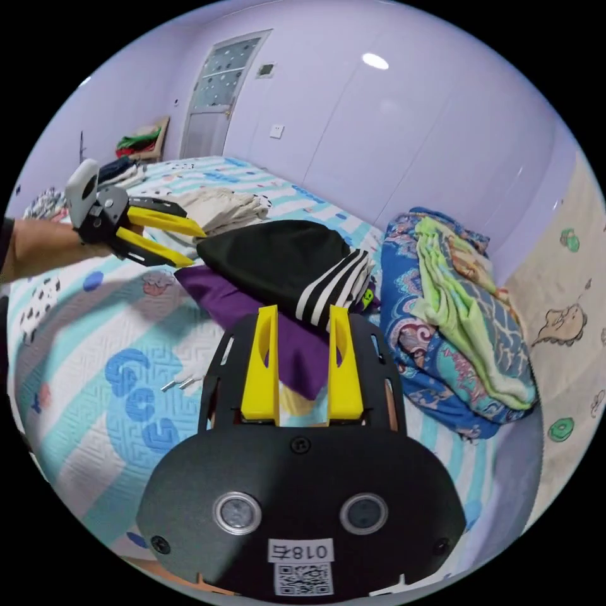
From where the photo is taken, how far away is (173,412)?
0.171m

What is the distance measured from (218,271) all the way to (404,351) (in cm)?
33.0

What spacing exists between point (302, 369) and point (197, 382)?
5.80 inches

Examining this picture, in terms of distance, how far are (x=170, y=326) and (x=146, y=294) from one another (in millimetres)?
89

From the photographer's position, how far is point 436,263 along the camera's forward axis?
36.4cm

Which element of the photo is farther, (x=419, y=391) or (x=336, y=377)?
(x=419, y=391)

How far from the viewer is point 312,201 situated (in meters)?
0.799

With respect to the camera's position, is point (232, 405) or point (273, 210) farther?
point (273, 210)

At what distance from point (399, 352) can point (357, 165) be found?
0.952 m

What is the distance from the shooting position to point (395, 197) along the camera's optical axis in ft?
2.448

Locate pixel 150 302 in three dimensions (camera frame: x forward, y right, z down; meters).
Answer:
(0.240, -0.265, -0.012)

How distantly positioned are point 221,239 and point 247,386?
0.289 metres

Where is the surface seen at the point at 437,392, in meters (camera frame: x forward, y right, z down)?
(0.247, 0.242, 0.151)

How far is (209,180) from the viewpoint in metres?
0.627

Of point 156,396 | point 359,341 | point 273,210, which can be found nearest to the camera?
point 359,341

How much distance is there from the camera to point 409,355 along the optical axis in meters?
0.254

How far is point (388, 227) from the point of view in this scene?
731 mm

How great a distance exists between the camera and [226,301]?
249mm

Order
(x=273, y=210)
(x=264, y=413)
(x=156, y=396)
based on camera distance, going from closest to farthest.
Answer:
(x=264, y=413) < (x=156, y=396) < (x=273, y=210)

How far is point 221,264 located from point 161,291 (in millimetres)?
131

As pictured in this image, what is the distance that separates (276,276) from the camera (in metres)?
0.282

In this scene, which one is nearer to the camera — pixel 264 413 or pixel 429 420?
pixel 264 413

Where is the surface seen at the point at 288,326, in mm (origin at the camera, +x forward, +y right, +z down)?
(253, -22, 25)
